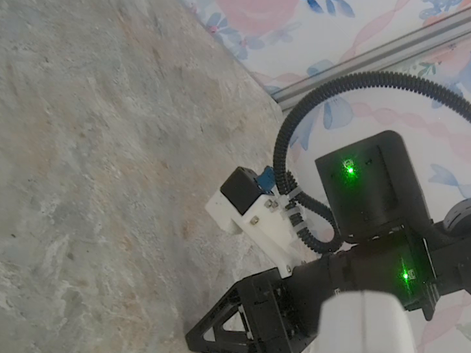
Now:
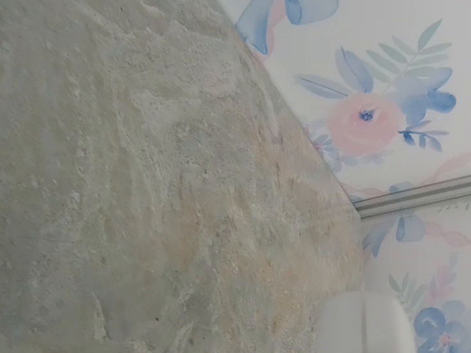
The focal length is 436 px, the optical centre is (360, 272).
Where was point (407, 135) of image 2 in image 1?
[311, 0]
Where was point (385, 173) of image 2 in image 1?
[298, 53]
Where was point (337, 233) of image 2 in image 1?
[253, 128]
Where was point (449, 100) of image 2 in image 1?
out of view
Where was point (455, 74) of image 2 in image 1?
out of view
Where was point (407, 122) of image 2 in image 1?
out of view
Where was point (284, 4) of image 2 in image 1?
out of view
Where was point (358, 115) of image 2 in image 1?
out of view
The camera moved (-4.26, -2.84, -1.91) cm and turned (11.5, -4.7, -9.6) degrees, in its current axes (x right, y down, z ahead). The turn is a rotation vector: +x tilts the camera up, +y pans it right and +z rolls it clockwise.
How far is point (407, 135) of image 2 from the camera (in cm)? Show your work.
Same point in image 1: (311, 0)
Lens distortion: small, but non-square pixels can throw off triangulation
Depth by eye ~ 73.0 cm
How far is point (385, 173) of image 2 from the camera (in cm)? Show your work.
Same point in image 1: (298, 53)
Lens distortion: small, but non-square pixels can throw off triangulation
Depth by eye ~ 82.9 cm
